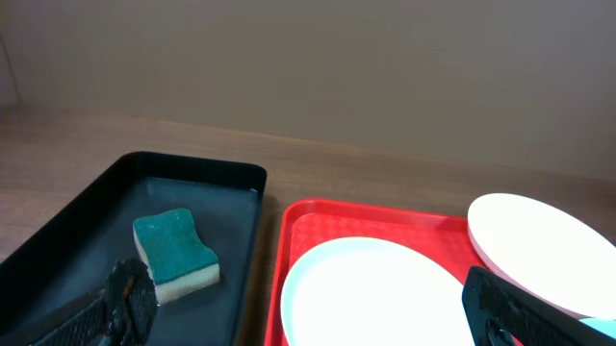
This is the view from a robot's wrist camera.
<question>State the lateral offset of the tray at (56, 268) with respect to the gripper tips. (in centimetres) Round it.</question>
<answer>22 cm left</answer>
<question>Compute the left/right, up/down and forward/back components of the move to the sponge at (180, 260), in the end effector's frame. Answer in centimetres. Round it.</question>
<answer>11 cm left, 11 cm down, 14 cm forward</answer>
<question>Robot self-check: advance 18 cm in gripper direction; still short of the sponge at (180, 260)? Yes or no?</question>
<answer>No</answer>
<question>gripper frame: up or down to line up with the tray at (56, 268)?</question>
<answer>Down</answer>
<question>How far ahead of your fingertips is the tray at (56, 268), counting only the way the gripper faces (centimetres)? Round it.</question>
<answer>14 cm</answer>
